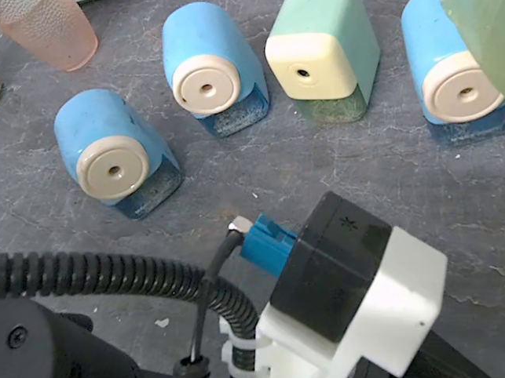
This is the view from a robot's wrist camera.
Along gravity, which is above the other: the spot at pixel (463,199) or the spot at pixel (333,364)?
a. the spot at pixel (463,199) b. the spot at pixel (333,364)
b.
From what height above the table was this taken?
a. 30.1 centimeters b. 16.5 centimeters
a.
